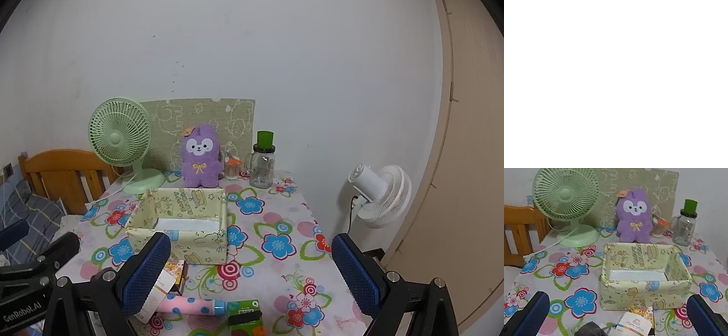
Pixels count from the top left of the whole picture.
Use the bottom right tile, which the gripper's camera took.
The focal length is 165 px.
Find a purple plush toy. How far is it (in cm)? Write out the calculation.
Position in the image: (634, 217)
Edge pixels: (617, 217), (651, 215)
Apparent size = √((651 - 617)² + (217 - 215)²) = 34 px
True size ≈ 13.5 cm
Depth = focal length × true size / apparent size = 165 × 13.5 / 34 = 65.5 cm
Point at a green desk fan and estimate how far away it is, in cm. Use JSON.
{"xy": [568, 202], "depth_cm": 47.8}
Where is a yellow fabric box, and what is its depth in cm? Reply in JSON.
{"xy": [643, 272], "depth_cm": 48.0}
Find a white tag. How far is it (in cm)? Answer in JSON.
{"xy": [632, 329], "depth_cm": 29.4}
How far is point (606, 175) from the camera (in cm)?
65.1
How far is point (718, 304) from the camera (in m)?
0.384
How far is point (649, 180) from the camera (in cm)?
65.9
